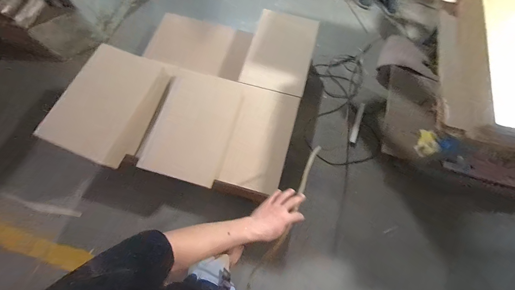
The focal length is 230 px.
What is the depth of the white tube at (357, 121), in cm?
152.3
